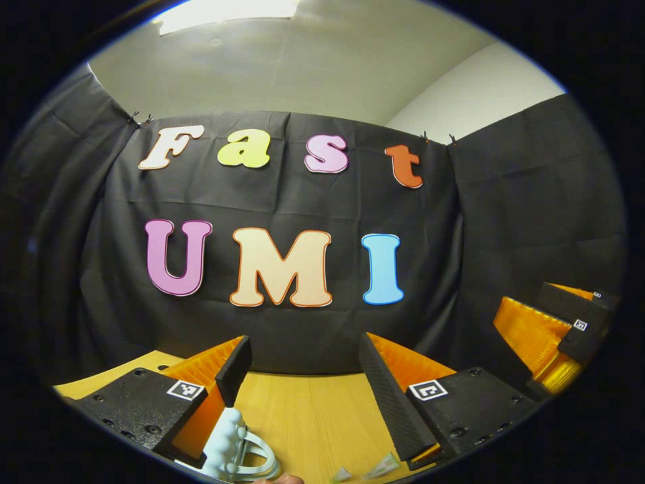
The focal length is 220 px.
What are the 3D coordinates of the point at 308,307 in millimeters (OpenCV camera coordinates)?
(-46, 248, 685)

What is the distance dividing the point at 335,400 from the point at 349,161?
3.216 feet

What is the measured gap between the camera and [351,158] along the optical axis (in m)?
0.842

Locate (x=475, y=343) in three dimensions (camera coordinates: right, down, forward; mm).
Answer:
(614, 442, 596)

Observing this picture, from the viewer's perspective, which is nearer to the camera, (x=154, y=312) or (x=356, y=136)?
(x=154, y=312)

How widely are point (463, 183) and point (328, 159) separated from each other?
0.680 m

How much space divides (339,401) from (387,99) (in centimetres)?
266.7

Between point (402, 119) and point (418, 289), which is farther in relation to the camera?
point (402, 119)

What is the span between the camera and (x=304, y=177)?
2.556ft

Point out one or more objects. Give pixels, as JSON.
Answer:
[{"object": "looped handle", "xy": [233, 452]}, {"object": "table", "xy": [308, 409]}]

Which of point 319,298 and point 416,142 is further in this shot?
point 416,142

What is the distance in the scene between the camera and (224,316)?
2.067 feet

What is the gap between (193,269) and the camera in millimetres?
627

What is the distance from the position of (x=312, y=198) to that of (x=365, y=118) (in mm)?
2079

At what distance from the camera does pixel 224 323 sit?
625 millimetres

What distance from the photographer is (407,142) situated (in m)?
0.963

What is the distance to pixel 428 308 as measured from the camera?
28.84 inches

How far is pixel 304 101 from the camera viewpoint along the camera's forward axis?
1868 millimetres
